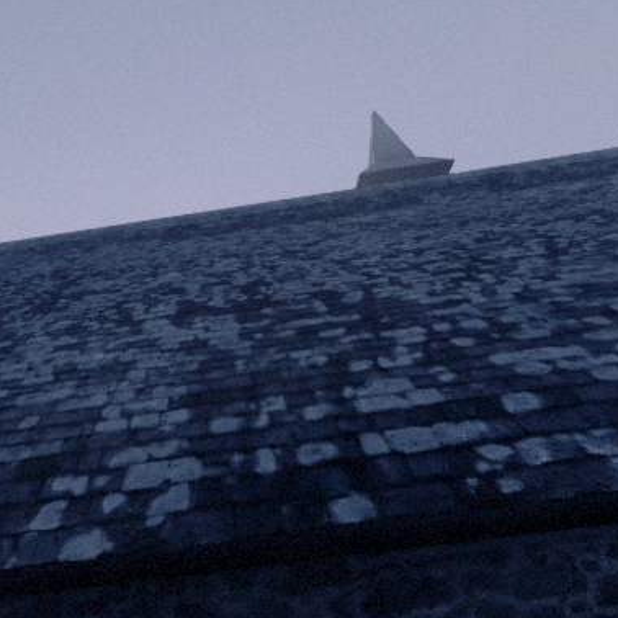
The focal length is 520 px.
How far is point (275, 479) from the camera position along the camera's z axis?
14.7 ft

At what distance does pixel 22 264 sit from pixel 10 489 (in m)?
7.28

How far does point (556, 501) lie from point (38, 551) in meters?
3.80

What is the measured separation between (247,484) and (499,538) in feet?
6.20

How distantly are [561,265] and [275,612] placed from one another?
6020mm

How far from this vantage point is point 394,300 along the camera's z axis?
7241 millimetres

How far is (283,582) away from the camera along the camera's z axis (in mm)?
4057

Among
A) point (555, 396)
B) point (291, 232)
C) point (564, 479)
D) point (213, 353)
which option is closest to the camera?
point (564, 479)

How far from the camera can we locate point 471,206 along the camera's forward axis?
10969 mm

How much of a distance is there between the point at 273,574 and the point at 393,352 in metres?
2.71

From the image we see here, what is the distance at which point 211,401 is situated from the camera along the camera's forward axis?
5.44 meters

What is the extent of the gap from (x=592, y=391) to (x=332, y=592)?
2908 millimetres

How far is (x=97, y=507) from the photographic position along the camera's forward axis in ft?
14.1

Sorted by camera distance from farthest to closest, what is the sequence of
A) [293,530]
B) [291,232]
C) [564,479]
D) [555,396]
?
[291,232], [555,396], [564,479], [293,530]

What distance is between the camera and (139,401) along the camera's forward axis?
5.53 meters

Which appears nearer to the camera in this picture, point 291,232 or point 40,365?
point 40,365

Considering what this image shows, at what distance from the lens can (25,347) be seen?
6799mm

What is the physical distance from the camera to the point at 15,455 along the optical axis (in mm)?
4916

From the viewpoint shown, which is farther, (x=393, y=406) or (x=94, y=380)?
(x=94, y=380)

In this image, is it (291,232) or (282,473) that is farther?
(291,232)

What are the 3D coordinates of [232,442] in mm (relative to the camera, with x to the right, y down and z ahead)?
(-726, 1204, 4893)

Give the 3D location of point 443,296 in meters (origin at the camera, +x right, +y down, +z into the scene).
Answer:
(1.71, -0.20, 7.21)

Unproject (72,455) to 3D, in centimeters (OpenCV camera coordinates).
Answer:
(-226, 139, 487)
